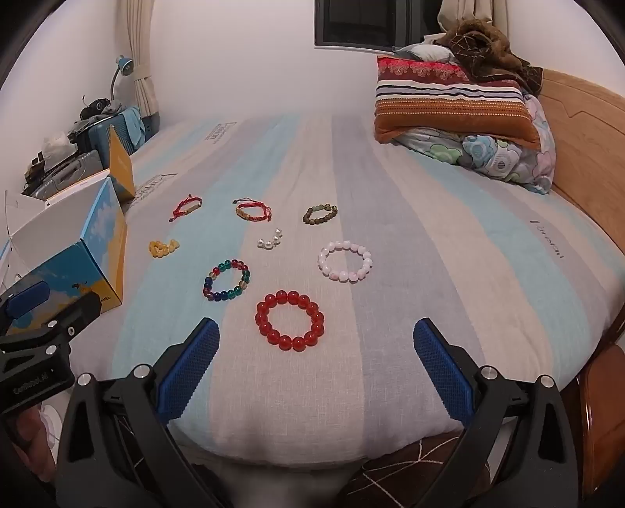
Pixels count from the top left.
From the look of it, the spot at (x=154, y=90) is 92.3 cm from the camera.
The distance from the camera to the spot at (x=420, y=156) is 78.6 cm.
The Euclidean distance from the spot at (x=361, y=62) to the spot at (x=420, y=156) measures 67.9 cm.
Looking through the camera, the spot at (x=179, y=197) is about 47.7 cm away.
The spot at (x=361, y=62) is at a depth of 95.1 cm.
The scene depth at the spot at (x=322, y=237) is 36.0 cm.
From the viewpoint of this photo, the spot at (x=152, y=293) is 26.7 cm away.
The spot at (x=362, y=273) lies at roughly 29.9 cm from the camera.
